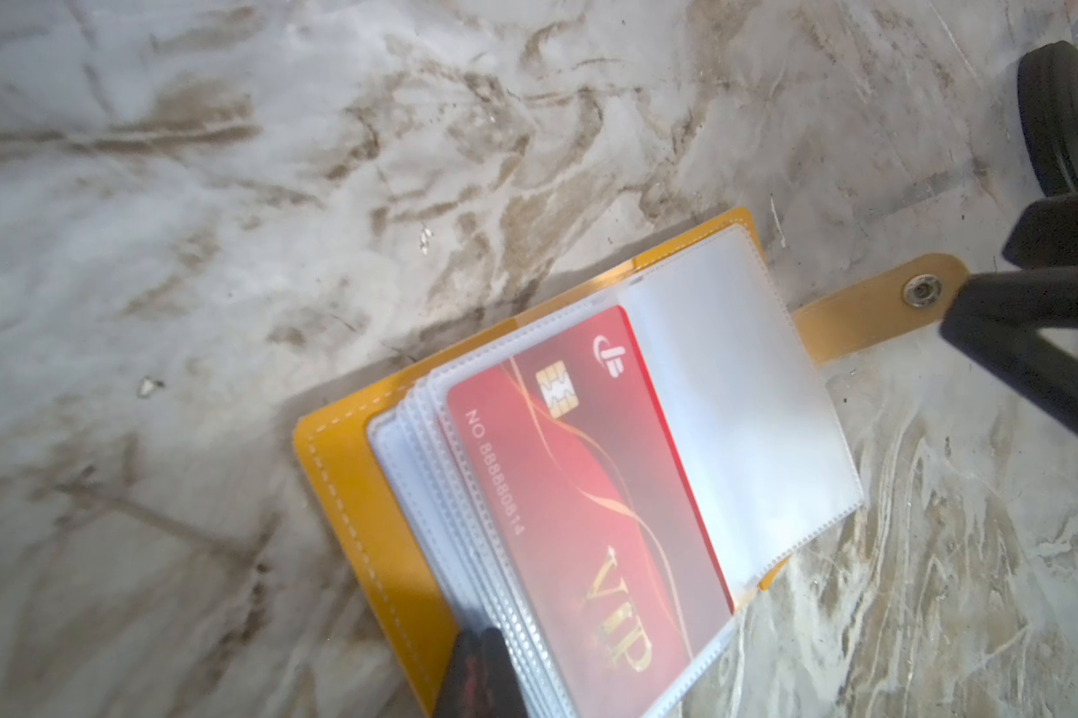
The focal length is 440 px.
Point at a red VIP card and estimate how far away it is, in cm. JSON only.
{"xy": [561, 428], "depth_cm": 10.0}
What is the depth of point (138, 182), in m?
0.082
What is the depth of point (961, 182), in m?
0.244
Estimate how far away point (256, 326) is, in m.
0.089
